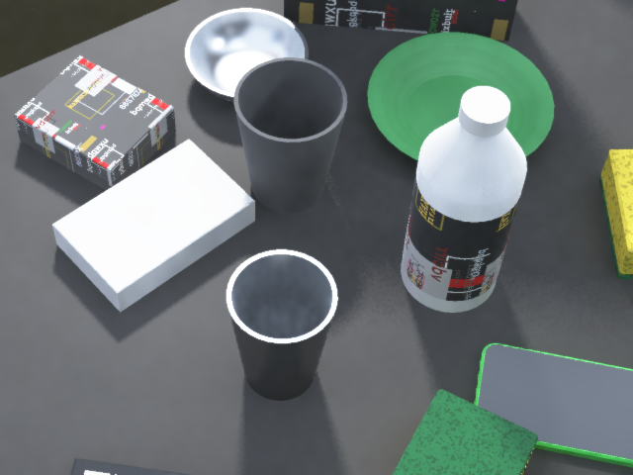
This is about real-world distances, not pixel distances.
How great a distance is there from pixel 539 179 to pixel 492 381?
189mm

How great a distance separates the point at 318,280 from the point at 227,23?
0.995 feet

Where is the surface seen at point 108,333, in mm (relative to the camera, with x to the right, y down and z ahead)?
(-144, 66, 851)

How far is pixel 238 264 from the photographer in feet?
2.917

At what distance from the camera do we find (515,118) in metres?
0.973

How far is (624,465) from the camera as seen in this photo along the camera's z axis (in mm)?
806

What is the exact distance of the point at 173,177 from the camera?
0.901 m

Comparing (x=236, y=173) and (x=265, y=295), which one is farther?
(x=236, y=173)

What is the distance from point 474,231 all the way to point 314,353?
129mm

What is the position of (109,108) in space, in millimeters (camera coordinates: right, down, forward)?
(-156, -97, 931)

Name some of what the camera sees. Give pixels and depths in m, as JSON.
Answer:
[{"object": "cup", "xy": [281, 311], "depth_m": 0.826}]

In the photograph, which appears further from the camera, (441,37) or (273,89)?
(441,37)

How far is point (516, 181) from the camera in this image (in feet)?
2.548

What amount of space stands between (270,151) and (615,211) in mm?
258

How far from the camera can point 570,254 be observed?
905 millimetres

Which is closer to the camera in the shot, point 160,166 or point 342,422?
point 342,422

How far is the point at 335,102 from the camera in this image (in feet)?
2.880

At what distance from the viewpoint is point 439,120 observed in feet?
3.189
